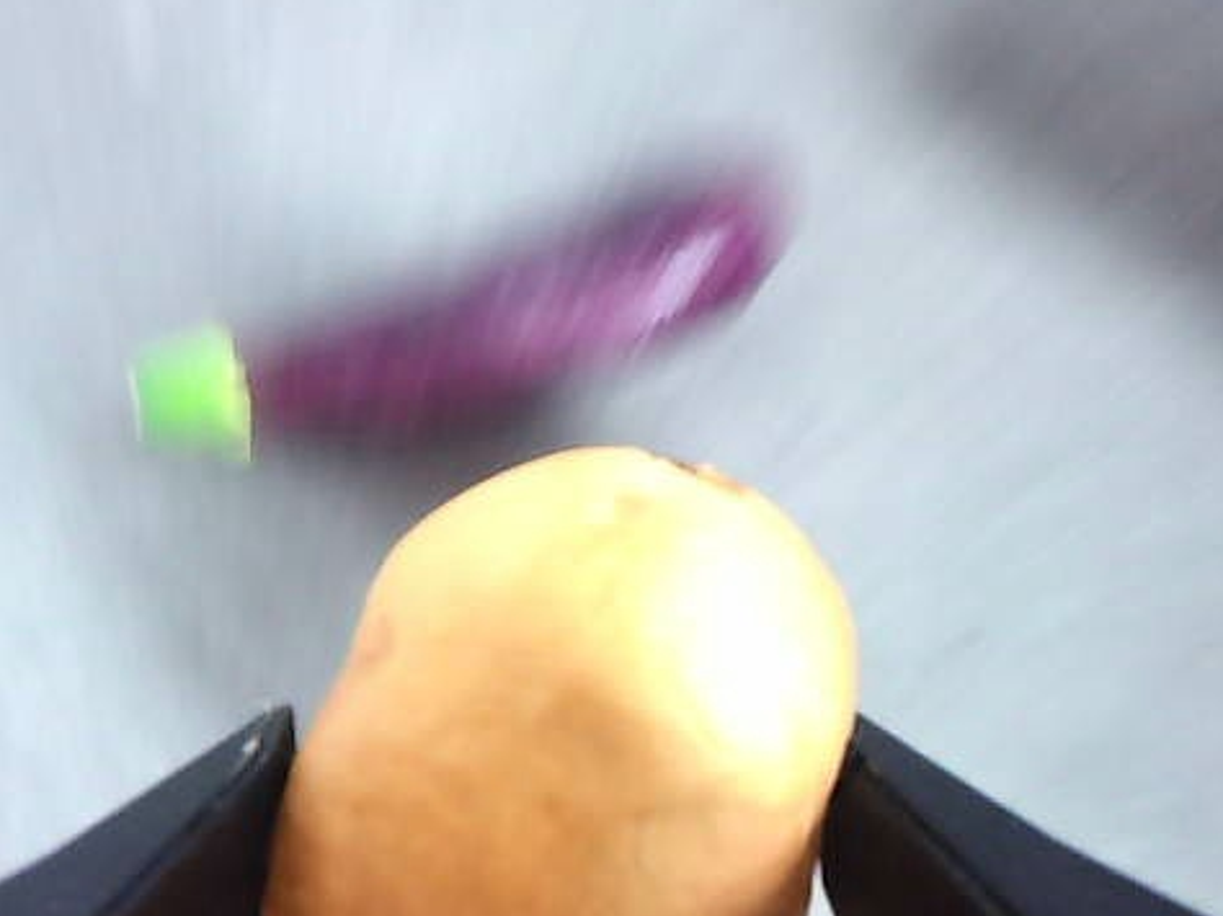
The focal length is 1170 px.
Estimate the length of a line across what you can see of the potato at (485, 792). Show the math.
True span ≈ 4.9 cm
Endpoints: (298, 754), (814, 861)
Span in the image = √((814 − 298)² + (861 − 754)²) = 527 px
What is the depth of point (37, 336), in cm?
36.7
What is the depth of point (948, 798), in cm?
10.5
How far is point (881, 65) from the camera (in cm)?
35.1
